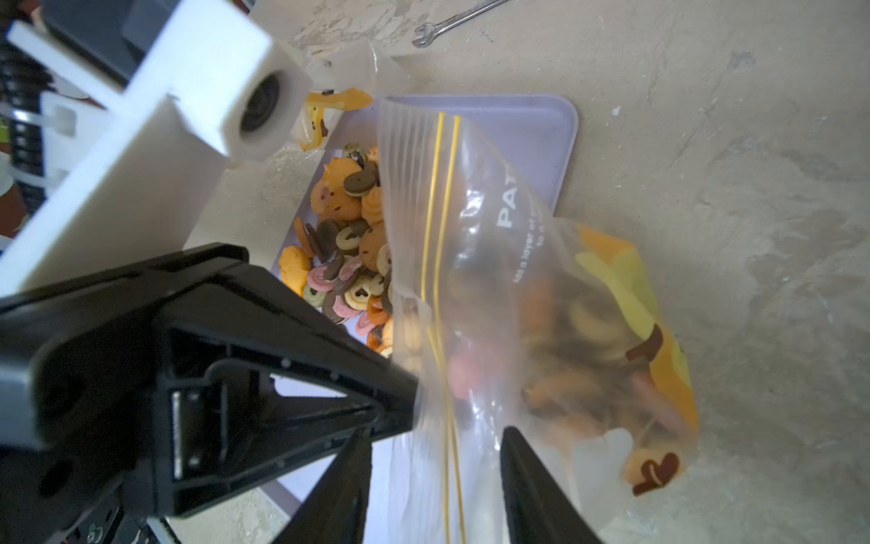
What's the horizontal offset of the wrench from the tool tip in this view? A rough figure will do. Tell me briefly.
Should be 0.01m left.
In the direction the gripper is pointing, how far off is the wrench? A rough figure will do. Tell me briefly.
Looks like 0.39m.
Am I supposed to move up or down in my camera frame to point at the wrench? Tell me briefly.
Looks like up.
